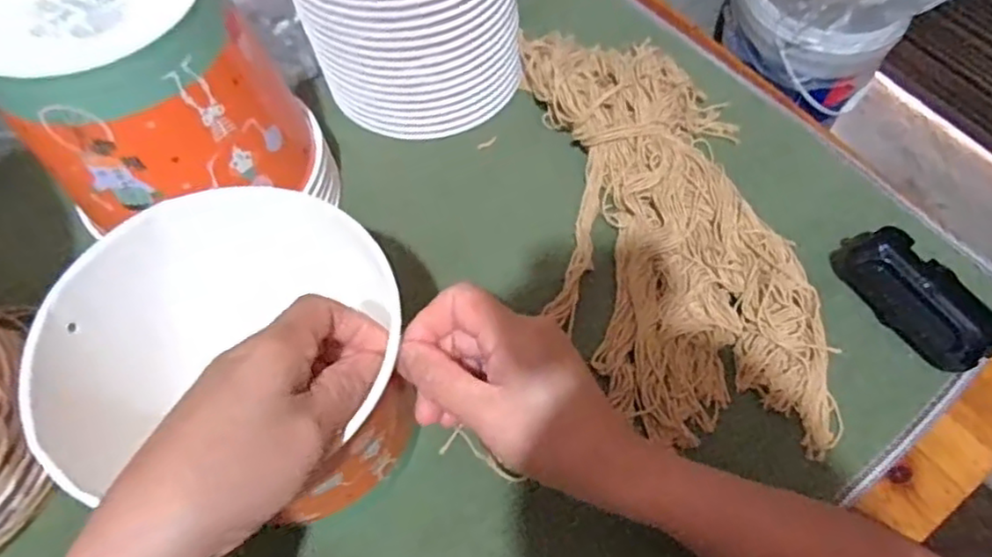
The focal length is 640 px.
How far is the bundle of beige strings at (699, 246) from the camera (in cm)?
46.8
